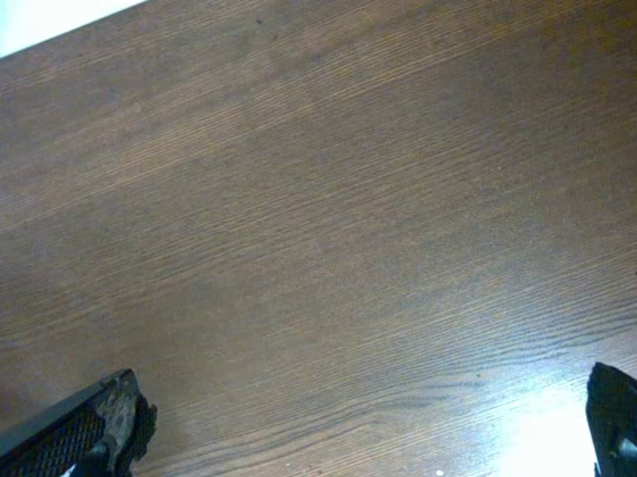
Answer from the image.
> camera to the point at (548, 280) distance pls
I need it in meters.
0.357 m.
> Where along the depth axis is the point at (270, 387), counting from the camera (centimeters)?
37.9 cm.
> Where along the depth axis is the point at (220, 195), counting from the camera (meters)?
0.388 m.
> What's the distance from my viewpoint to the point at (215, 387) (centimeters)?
38.4 cm.
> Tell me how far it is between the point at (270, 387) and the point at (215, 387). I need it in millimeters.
48 mm.
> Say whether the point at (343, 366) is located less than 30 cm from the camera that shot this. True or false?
False.
